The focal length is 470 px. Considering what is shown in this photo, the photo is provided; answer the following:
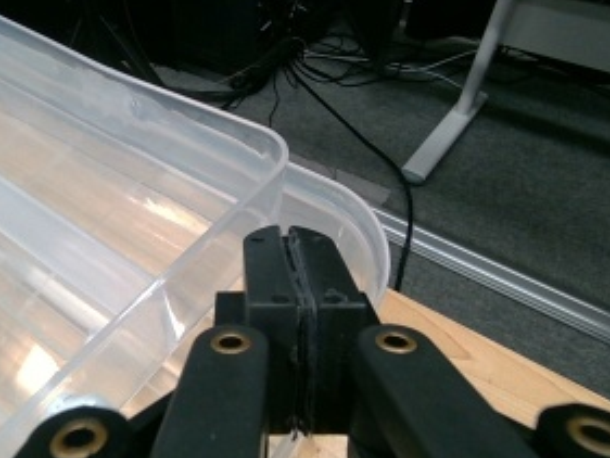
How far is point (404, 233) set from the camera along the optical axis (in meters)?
1.25

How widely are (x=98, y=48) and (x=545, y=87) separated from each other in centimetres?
146.9

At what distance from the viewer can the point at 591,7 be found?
1.26m

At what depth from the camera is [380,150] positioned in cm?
145.8

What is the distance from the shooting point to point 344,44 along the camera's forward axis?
1841mm

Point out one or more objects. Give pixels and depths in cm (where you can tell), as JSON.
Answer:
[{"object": "white stand leg", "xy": [448, 126], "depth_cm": 149.3}, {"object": "box", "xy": [57, 189]}]

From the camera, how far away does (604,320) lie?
1.12 metres

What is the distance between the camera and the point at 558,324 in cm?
111.2

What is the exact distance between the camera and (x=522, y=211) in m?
1.32

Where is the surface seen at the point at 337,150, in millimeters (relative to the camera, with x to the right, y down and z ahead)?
(93, -235, 1448)

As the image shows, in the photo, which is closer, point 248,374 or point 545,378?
point 248,374

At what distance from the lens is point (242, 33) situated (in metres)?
1.48

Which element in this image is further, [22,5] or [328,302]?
[22,5]

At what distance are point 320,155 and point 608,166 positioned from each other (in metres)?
0.82

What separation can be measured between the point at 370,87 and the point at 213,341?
1695 millimetres

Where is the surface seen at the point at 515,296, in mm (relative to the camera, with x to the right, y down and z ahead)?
(476, 155, 1148)

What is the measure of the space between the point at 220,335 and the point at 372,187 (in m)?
1.30

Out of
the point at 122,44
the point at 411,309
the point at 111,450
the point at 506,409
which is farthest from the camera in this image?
the point at 122,44
